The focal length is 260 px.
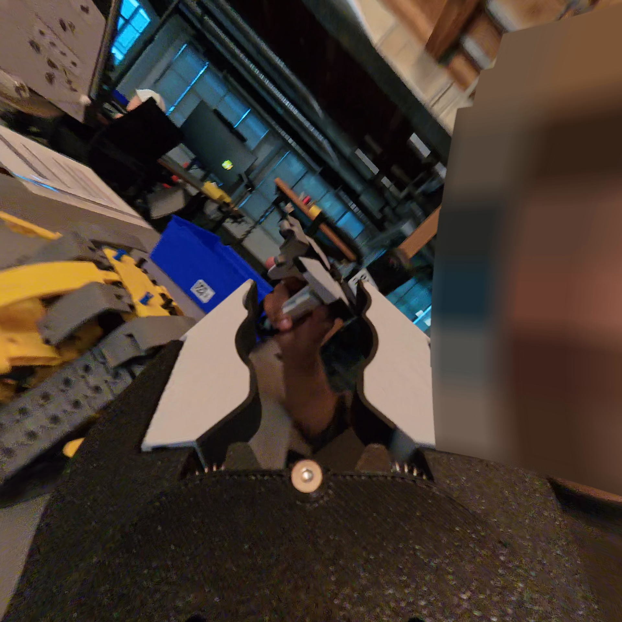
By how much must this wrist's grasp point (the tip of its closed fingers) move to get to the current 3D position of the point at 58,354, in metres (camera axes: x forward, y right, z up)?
(0.005, -0.153, -0.041)

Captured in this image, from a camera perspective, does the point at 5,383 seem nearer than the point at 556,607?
No

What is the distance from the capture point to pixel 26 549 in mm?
143

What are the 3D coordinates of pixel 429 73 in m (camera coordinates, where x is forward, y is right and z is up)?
(2.297, 1.039, 2.091)

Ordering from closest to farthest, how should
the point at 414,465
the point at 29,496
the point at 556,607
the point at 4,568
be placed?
the point at 556,607, the point at 414,465, the point at 4,568, the point at 29,496

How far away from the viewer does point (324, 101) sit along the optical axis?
4150 mm

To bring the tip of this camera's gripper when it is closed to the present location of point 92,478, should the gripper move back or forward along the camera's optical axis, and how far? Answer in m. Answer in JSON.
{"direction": "back", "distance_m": 0.098}

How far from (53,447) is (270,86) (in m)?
6.068

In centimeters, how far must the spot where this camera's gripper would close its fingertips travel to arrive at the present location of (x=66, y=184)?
64.4

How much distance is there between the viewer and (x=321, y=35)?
3173mm

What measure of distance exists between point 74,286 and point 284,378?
0.960ft

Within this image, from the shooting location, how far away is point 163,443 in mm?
61

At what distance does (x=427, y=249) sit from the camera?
4.424 m

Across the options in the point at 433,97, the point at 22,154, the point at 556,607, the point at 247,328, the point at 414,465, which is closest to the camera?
the point at 556,607

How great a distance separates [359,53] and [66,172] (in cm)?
292.0

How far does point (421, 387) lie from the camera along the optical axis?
76mm

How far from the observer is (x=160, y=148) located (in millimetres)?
1926

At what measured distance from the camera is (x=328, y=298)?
248 mm

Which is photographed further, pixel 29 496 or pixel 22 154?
pixel 22 154

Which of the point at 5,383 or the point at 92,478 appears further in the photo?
the point at 5,383

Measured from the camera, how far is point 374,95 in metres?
3.279

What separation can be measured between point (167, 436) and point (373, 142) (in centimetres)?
486.1

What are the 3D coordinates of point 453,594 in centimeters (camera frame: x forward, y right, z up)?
(3.9, 2.1, -4.2)

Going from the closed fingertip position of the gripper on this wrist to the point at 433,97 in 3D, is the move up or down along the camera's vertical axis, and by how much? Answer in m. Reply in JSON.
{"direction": "up", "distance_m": 1.902}

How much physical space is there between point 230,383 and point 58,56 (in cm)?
45.2

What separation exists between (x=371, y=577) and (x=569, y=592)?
3.2cm

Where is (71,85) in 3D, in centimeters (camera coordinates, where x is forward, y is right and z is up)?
(31.7, -29.2, 27.4)
